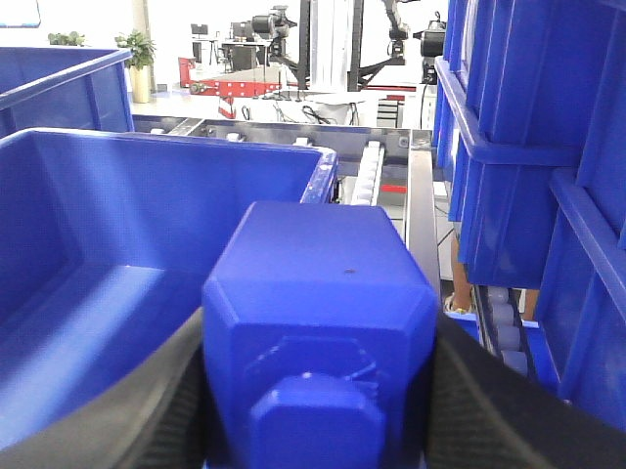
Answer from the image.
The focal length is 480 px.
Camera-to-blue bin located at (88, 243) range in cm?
59.2
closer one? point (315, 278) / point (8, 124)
point (315, 278)
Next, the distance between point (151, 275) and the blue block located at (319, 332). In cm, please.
54.0
